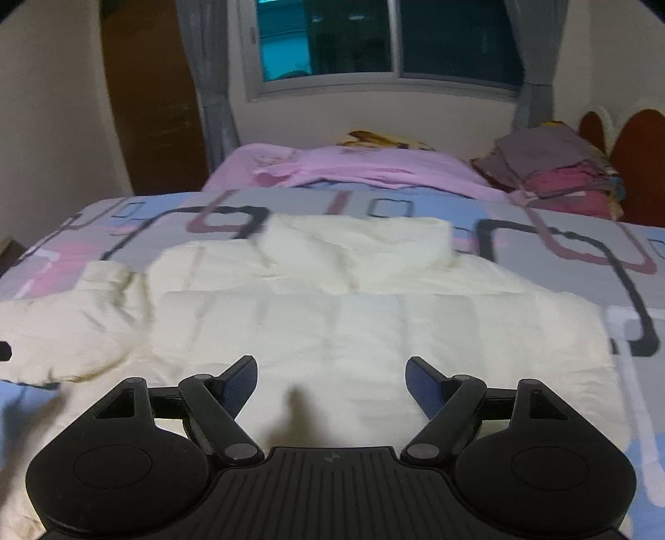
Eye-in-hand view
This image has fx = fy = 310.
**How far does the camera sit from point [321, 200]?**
about 50.2 centimetres

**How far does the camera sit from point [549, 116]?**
about 123.3 centimetres

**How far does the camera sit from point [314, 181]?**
about 63.6 centimetres

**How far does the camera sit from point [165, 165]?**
about 186.3 centimetres

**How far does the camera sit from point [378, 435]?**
about 15.7 centimetres

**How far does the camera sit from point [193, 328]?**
about 25.0 centimetres

